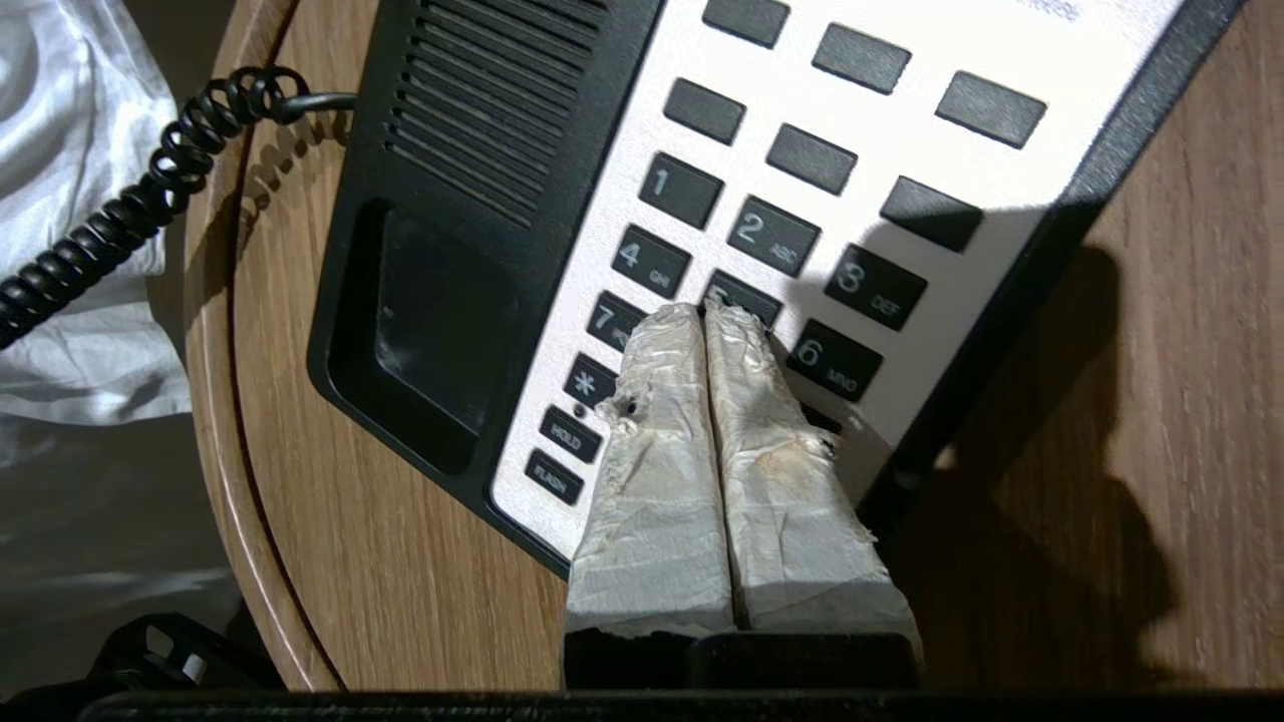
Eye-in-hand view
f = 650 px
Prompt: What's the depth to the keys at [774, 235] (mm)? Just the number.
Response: 111

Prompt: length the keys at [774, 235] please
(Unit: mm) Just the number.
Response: 14

